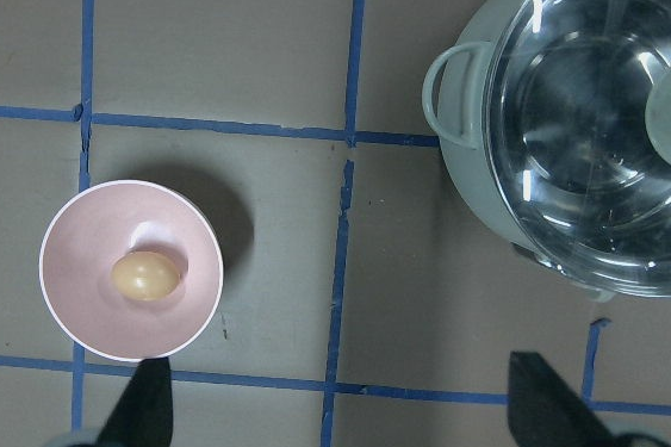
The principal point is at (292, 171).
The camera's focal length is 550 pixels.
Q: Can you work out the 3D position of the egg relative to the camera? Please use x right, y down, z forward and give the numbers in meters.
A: (-0.128, 0.089, 0.477)
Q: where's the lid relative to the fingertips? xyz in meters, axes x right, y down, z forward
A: (0.227, -0.097, 0.288)
